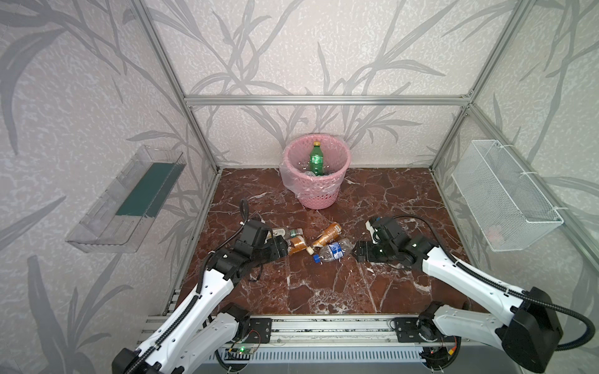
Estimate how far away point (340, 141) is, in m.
0.987
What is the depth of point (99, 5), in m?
0.610
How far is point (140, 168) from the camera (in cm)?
74.9
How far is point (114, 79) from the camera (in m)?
0.658
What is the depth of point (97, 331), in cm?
59.8
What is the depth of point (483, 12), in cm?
76.2
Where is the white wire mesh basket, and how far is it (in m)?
(509, 218), 0.782 m
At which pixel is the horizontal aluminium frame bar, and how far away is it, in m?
(445, 100), 0.961 m
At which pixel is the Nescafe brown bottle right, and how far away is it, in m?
(330, 234), 0.930 m
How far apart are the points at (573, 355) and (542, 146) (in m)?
0.574
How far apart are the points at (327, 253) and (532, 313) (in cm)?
59.0
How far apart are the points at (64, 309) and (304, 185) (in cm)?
70.9
